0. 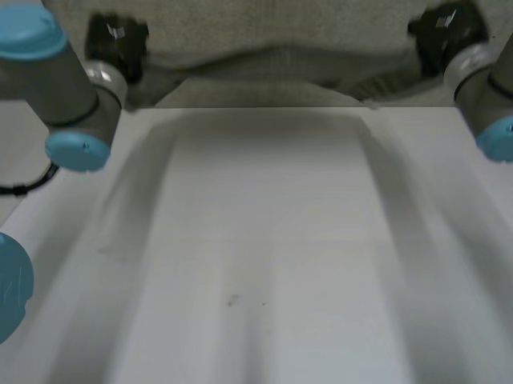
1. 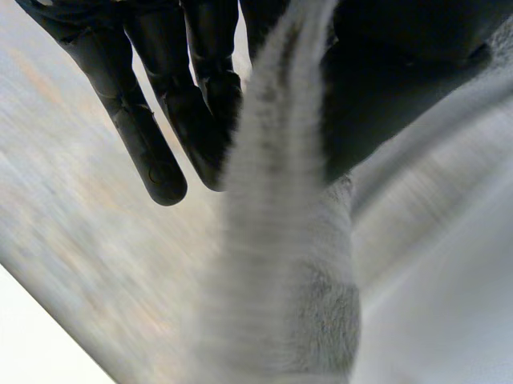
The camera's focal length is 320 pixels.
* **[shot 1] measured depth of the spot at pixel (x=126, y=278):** 48.8 cm.
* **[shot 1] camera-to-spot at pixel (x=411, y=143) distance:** 51.4 cm.
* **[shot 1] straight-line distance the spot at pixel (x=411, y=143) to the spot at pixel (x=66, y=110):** 55.1 cm.
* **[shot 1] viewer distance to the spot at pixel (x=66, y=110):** 48.1 cm.
